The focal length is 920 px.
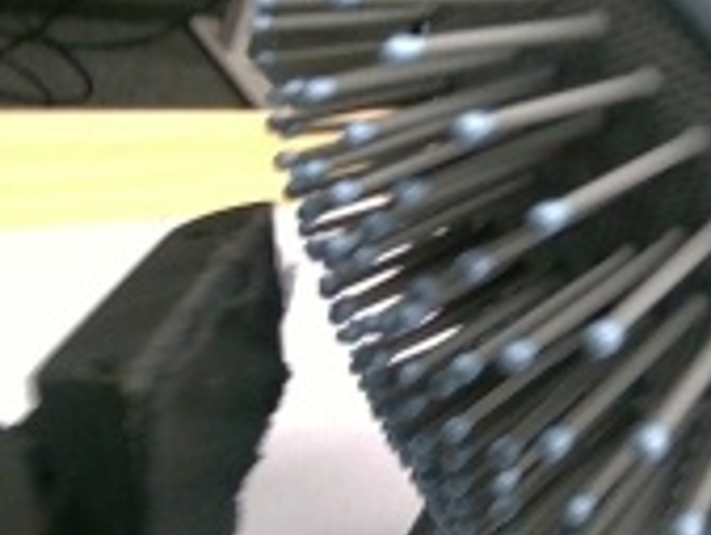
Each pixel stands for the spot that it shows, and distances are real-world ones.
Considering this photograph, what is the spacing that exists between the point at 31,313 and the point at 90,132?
138mm

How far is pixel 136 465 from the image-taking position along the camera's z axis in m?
0.074

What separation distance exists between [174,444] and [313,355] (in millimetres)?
227

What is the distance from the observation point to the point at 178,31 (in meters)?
1.885

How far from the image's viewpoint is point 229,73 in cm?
181.4

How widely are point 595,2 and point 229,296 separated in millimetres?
42

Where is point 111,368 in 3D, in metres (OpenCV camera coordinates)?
(-0.018, 0.008, 0.074)

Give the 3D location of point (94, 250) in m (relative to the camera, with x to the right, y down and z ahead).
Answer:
(-0.082, -0.006, 0.310)

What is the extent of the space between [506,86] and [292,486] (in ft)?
0.664

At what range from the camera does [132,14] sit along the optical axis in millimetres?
1876

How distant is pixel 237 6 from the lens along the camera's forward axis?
1.823 m

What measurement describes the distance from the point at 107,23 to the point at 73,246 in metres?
1.618

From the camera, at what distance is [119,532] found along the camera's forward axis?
0.076 metres

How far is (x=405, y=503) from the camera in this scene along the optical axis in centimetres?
26.9

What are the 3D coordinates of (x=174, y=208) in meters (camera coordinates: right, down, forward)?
(-0.065, -0.022, 0.352)

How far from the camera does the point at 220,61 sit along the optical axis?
183.7 cm

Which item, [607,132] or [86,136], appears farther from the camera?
[86,136]

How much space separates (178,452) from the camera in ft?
0.259
